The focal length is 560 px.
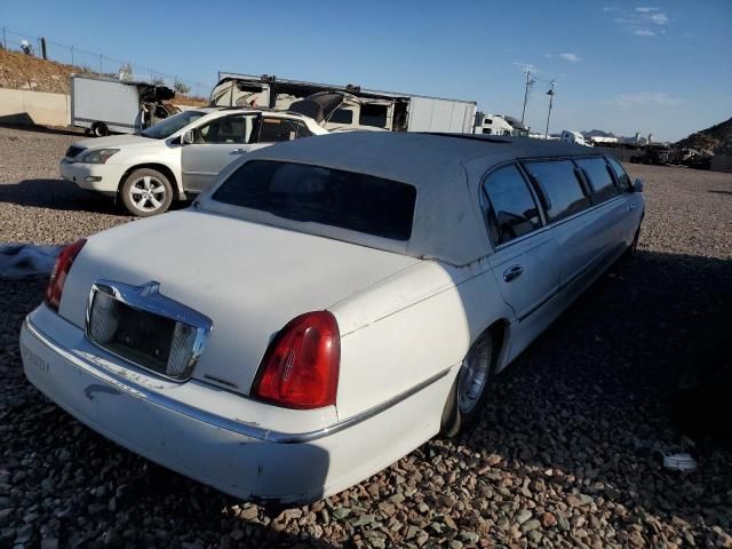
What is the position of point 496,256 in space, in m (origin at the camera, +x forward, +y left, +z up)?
(2.83, -0.67, 0.09)

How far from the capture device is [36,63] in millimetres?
33188

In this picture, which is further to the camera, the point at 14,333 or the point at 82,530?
the point at 14,333

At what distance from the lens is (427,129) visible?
2070 centimetres

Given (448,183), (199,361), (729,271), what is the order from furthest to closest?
(729,271) → (448,183) → (199,361)

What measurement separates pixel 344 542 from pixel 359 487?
1.07ft

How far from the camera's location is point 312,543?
7.00 ft

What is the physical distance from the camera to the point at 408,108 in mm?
20047

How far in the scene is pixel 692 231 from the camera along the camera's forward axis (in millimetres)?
9953

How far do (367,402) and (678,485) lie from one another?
1.73 metres

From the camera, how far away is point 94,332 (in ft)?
7.27

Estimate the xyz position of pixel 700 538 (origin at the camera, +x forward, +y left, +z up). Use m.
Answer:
(2.36, -1.42, -1.12)

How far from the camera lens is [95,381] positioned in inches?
82.0

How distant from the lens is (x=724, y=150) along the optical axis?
58.0 m

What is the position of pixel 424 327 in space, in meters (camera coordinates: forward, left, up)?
(2.22, -0.24, -0.21)

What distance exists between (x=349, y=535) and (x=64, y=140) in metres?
21.4

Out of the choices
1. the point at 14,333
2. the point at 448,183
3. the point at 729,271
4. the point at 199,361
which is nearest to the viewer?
the point at 199,361

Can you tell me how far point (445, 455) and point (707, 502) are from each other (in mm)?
1208

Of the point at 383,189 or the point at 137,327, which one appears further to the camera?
the point at 383,189

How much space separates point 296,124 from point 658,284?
5.70m

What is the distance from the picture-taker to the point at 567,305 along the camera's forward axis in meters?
4.19

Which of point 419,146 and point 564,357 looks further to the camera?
point 564,357

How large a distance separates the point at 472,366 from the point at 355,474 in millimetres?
1087
